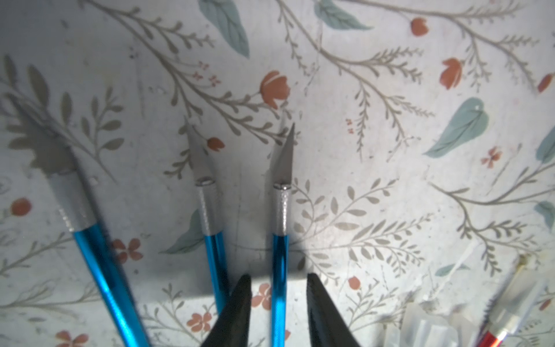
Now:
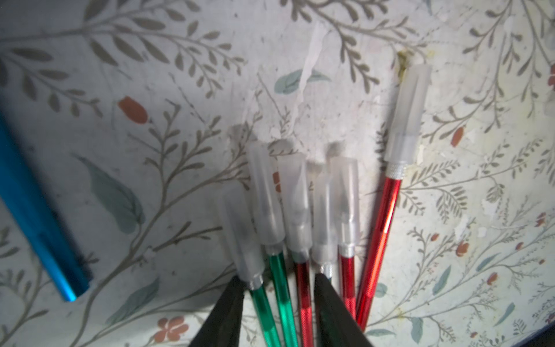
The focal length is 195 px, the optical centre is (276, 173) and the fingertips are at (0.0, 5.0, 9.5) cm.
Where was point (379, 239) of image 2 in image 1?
out of view
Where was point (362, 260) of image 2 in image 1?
out of view
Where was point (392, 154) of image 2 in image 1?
[499, 321]
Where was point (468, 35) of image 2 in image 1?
out of view
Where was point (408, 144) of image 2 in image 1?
[513, 320]
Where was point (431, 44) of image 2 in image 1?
[544, 250]
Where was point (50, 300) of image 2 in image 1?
out of view
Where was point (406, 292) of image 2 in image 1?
out of view
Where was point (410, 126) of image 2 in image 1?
[521, 310]
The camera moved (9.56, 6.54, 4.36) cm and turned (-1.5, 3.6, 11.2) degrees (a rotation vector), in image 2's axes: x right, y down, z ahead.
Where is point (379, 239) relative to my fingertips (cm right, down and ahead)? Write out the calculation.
In image 1: out of view, so can't triangulate
Depth by eye ≈ 10.4 cm
Right of the camera ≈ 5.5 cm
Down from the camera ≈ 3.3 cm
From the fingertips = (right, down, depth) - fingertips = (5.5, 3.3, 10.4) - (0.0, 5.0, 9.5) = (5.5, -1.7, 0.9) cm
Would closing now pinch that exact spot? no
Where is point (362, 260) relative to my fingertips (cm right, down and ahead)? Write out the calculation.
In image 1: out of view, so can't triangulate
Depth by eye ≈ 11.4 cm
Right of the camera ≈ 5.1 cm
Down from the camera ≈ 4.8 cm
From the fingertips = (right, down, depth) - fingertips = (5.1, 4.8, 11.4) - (0.0, 5.0, 9.5) = (5.1, -0.2, 1.9) cm
Would closing now pinch that exact spot? no
